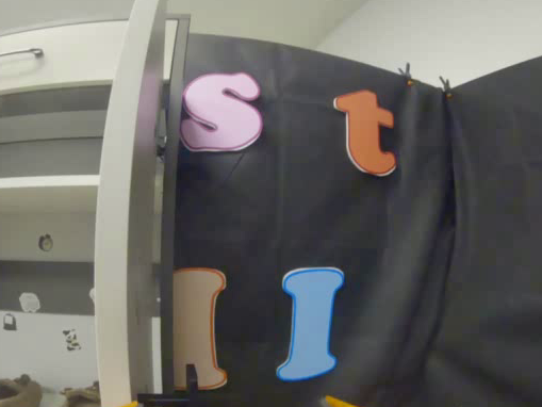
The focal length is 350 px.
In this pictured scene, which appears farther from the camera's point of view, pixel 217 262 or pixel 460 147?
pixel 460 147

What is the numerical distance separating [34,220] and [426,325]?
1005 mm

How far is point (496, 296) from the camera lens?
706 millimetres

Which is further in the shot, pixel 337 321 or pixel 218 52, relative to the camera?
pixel 218 52

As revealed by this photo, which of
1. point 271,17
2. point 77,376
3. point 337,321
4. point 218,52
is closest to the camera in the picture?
point 77,376

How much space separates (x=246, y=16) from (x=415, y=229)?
2366mm

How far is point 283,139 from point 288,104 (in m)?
0.114

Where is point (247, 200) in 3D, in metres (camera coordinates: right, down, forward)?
(-0.050, -0.007, 0.742)

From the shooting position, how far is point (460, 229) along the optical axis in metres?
0.875

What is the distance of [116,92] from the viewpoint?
0.505ft

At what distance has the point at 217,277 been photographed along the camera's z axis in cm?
68.5

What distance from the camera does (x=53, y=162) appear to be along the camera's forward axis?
63.7 cm

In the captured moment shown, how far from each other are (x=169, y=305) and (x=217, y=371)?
1.260ft

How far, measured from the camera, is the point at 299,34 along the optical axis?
2.599m

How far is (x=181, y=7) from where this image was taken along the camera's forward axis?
214.0 centimetres

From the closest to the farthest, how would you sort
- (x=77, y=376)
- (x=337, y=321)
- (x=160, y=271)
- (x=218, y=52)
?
(x=160, y=271) → (x=77, y=376) → (x=337, y=321) → (x=218, y=52)

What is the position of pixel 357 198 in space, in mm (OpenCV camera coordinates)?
(210, -18, 819)

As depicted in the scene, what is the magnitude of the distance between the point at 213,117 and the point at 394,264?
0.582 m

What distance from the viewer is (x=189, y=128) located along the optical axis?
74.1 centimetres

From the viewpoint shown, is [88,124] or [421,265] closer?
[88,124]

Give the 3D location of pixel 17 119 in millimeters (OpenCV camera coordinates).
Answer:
(-446, -201, 488)

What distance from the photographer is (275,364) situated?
674 millimetres

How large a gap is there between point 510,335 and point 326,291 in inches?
19.53
